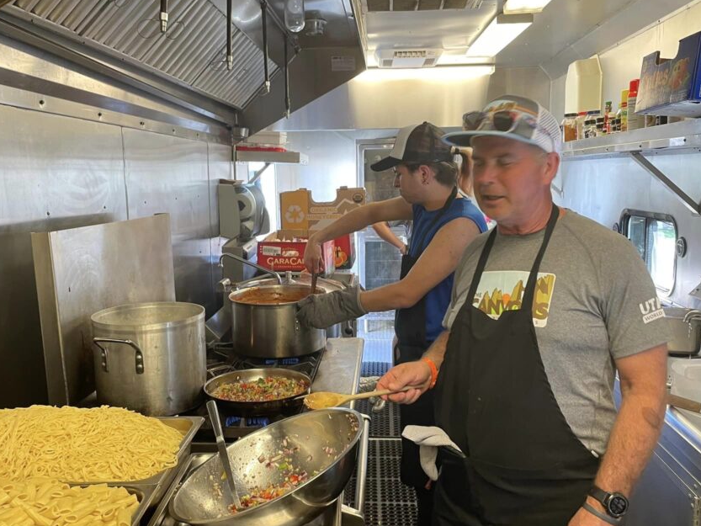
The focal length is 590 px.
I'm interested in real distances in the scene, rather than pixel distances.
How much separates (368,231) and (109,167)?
3701 millimetres

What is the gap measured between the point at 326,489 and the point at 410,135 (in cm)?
162

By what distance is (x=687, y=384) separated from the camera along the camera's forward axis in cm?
242

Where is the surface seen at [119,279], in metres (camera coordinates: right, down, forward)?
(-0.88, 0.06, 2.21)

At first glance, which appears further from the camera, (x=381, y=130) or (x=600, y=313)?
(x=381, y=130)

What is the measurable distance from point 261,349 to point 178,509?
125 cm

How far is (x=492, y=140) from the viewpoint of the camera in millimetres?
1629

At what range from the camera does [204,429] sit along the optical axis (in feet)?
5.97

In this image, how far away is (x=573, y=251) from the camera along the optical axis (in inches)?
62.2

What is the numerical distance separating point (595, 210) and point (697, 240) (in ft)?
4.64

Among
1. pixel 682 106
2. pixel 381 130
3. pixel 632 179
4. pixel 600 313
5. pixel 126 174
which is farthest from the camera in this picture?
pixel 381 130

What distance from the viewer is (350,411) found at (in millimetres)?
1630

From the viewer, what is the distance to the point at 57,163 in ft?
6.64

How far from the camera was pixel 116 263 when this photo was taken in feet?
7.17

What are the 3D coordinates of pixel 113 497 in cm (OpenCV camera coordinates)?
(-47, 47, 116)

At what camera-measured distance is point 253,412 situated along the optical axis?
6.04 ft

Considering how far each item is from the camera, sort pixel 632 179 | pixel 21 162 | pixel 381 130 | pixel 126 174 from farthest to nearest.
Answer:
pixel 381 130 → pixel 632 179 → pixel 126 174 → pixel 21 162

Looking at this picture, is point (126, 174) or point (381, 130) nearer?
point (126, 174)

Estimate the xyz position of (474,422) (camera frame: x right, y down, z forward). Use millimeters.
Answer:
(340, 442, 1640)

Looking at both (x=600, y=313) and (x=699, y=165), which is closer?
(x=600, y=313)

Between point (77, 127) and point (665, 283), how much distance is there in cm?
310

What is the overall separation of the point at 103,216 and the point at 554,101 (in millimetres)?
4038

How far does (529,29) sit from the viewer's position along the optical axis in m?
3.87
